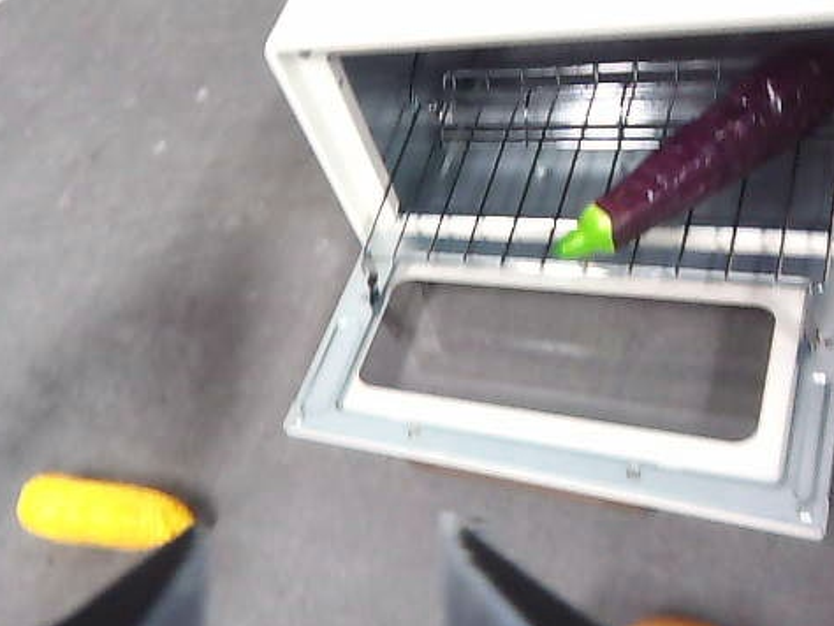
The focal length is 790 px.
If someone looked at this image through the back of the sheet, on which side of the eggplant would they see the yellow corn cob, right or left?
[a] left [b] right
[b]
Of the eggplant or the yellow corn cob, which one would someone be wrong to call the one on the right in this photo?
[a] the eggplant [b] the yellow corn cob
[b]
